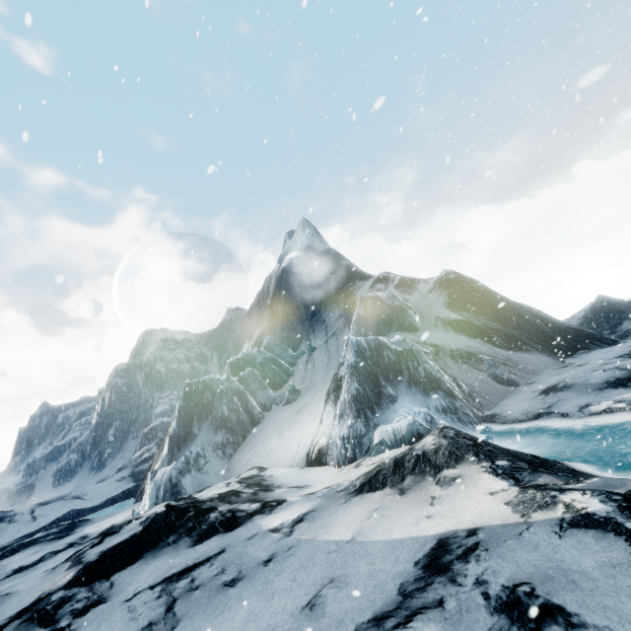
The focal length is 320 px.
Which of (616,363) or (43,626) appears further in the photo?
(616,363)

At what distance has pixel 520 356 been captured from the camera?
2047cm

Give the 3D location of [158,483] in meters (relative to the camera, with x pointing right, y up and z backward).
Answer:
(-9.16, -9.79, -18.38)

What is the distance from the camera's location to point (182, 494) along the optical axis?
1734 centimetres

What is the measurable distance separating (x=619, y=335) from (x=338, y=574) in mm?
32475

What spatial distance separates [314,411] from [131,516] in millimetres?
11970

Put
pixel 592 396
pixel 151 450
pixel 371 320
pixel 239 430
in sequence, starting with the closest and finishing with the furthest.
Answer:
pixel 592 396 < pixel 239 430 < pixel 371 320 < pixel 151 450

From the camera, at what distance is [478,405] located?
52.0 feet

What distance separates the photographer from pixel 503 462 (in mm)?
6875

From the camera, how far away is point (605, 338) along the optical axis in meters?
23.3

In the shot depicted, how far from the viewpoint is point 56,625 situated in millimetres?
6559

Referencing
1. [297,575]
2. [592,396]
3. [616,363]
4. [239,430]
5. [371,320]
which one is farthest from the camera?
[371,320]

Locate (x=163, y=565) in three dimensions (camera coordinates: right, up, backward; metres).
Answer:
(-3.82, -6.27, -7.91)

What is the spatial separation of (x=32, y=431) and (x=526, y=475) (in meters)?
106

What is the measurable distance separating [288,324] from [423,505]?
33816 millimetres

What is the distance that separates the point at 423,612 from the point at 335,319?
109 ft

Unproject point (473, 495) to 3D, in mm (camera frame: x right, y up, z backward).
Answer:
(3088, -3511, -6156)

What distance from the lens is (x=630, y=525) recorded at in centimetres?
357

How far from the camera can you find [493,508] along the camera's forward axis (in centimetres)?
543

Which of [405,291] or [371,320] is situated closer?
[371,320]

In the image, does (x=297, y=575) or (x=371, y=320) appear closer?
(x=297, y=575)

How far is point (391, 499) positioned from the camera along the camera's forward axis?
7.55 meters

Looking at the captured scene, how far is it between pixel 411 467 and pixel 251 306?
44.2 meters
